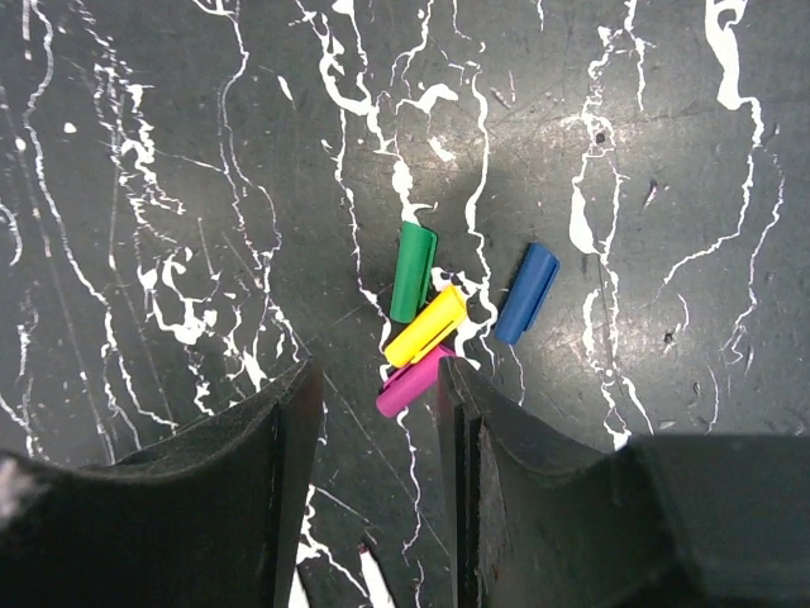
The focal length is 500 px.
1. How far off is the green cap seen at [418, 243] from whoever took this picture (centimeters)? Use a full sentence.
The camera is separated from the green cap seen at [418, 243] by 20.1 cm.
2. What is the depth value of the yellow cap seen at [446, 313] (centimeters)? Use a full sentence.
The camera sees the yellow cap seen at [446, 313] at a depth of 20.8 cm.
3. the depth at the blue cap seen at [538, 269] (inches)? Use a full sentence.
The z-distance from the camera to the blue cap seen at [538, 269] is 7.7 in.
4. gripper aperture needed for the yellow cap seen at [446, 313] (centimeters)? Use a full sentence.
The yellow cap seen at [446, 313] is roughly 1.4 cm across.
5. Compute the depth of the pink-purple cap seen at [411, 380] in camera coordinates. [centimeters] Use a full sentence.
From the lens, the pink-purple cap seen at [411, 380] is about 21.5 cm away.
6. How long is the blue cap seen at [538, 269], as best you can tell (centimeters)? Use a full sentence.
The longest visible dimension of the blue cap seen at [538, 269] is 4.1 cm.
